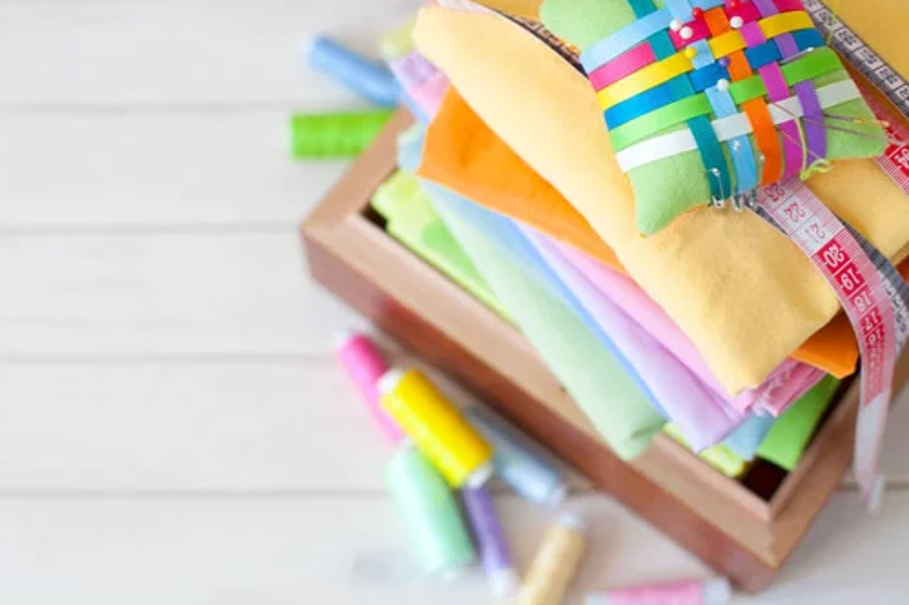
Distance from the purple thread spool at (x=489, y=540) to the pink thread spool at (x=368, y=378) (inches)? No need to be exact.

3

distance from camera to the pink thread spool at (x=368, y=378) (inches)? No need to be exact.

29

I'd like the real length of the blue thread spool at (x=518, y=460), please. (Unit: inches) No need to be exact.

2

How long is the thread spool at (x=430, y=514), measured along its longest visible side (inches)? No need to be exact.

2

